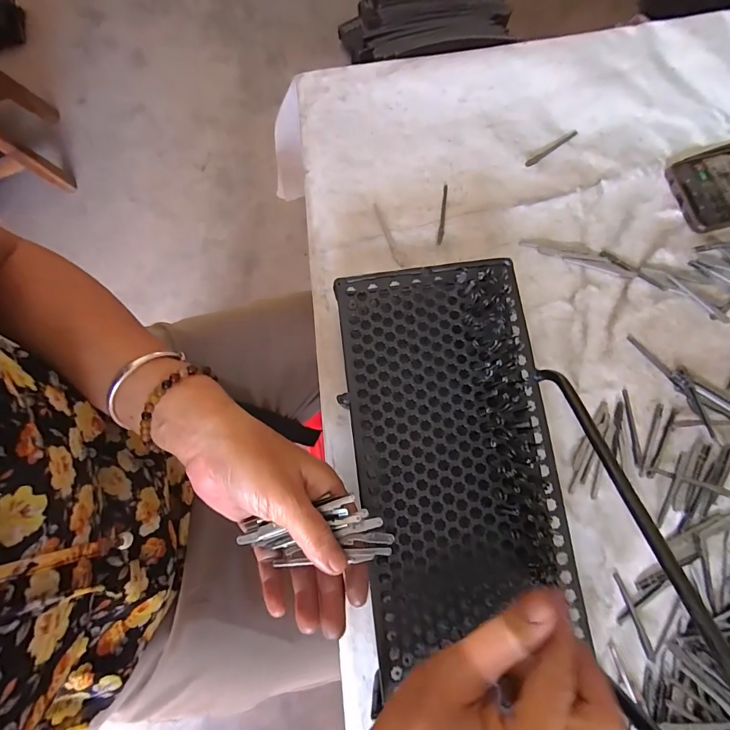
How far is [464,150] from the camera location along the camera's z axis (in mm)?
412

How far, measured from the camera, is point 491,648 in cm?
20.2

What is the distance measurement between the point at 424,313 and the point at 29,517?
27.2 cm

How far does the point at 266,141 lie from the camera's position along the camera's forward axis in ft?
3.543

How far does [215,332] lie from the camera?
478mm

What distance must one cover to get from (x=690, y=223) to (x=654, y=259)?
2.17 inches

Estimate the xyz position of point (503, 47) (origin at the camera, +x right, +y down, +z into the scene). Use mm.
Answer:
(150, -344, 434)

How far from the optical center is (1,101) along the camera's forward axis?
1052mm

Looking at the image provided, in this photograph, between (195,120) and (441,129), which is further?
(195,120)

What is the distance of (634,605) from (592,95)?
0.497 metres

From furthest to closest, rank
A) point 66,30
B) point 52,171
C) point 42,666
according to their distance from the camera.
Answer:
point 66,30 > point 52,171 > point 42,666

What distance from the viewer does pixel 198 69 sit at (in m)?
1.127

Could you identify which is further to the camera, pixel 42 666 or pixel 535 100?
pixel 535 100

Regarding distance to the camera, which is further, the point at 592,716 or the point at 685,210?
the point at 685,210

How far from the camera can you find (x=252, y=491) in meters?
0.232

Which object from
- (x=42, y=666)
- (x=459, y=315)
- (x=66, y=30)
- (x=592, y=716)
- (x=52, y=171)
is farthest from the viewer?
(x=66, y=30)

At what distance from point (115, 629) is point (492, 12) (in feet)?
2.254

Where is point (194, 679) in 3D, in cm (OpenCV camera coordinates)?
(-15.4, 28.3, 36.1)

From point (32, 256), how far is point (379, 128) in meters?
0.335

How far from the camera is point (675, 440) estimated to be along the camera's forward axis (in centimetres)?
35.1

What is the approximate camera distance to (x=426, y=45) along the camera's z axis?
43.5 centimetres

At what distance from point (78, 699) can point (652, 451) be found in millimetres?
502

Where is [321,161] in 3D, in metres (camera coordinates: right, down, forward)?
(-0.045, -0.210, 0.413)
